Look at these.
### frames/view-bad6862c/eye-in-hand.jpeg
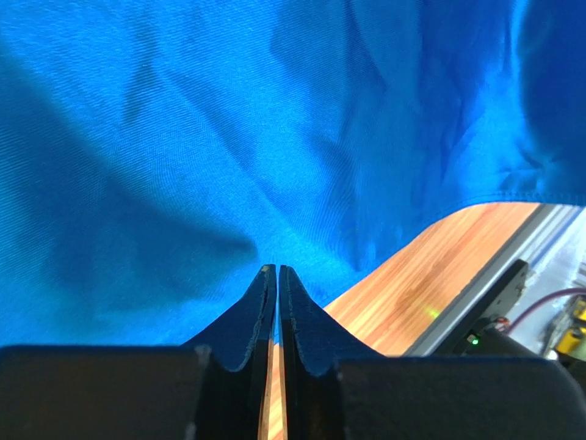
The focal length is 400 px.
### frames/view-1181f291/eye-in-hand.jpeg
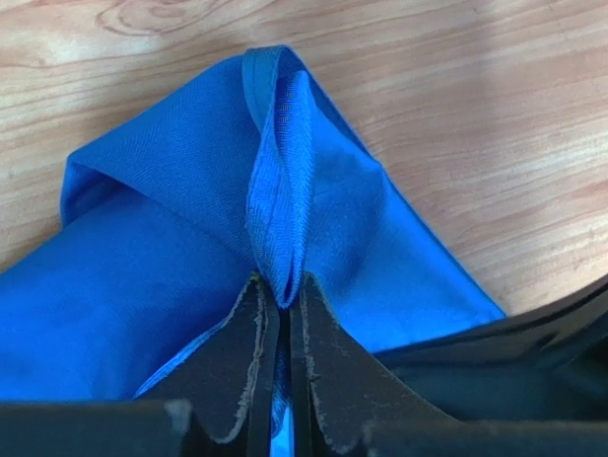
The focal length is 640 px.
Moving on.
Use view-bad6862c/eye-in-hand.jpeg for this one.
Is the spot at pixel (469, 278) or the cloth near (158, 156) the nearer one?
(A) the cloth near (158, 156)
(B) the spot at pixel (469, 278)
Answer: A
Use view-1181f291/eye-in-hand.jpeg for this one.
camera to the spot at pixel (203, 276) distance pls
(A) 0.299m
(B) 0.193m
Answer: B
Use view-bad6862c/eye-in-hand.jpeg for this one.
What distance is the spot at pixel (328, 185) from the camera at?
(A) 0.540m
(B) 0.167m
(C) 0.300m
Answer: B
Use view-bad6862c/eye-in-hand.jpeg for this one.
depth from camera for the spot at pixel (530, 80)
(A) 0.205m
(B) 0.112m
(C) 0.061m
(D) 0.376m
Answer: A
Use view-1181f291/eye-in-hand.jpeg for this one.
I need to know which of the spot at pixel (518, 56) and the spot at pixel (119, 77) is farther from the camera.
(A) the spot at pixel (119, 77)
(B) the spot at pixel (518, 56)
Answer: B
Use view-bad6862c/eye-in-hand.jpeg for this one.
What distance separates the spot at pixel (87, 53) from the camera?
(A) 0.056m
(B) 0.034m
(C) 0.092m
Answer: C
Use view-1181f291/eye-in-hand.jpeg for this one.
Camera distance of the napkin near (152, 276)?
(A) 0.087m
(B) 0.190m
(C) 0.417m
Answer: B
